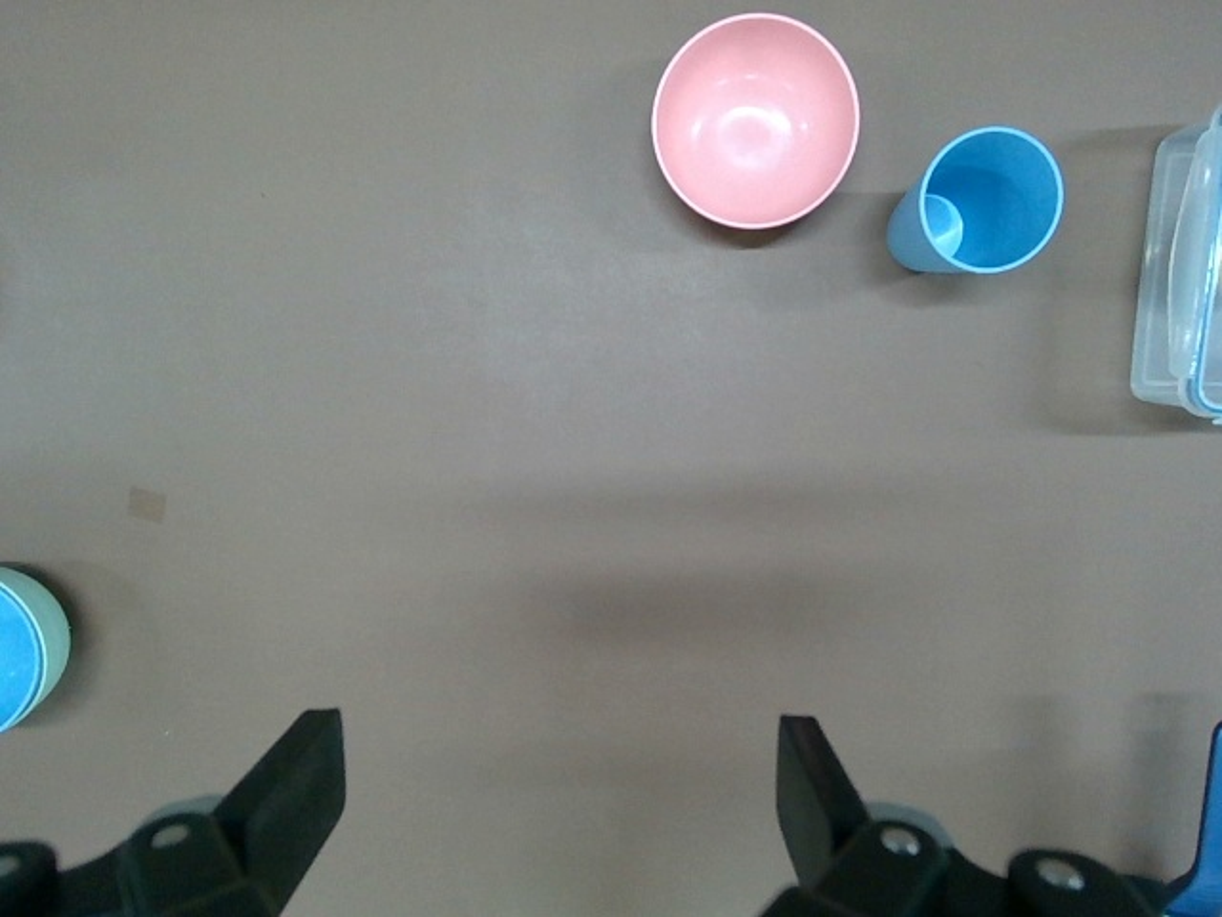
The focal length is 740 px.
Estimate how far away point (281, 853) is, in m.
0.121
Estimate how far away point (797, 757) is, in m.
0.130
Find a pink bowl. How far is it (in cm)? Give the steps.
Position in the image: (753, 121)
Endpoints: (652, 122), (860, 122)
Size in the image = 860 - 652 = 208 px
Physical size ≈ 13.6 cm
Depth = focal length * physical size / size in the image = 740 * 13.6 / 208 = 48.4 cm
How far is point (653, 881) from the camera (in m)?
0.609
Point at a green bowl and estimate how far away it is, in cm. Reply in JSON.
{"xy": [62, 646], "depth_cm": 57.2}
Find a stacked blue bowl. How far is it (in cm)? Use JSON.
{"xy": [16, 652], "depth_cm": 54.7}
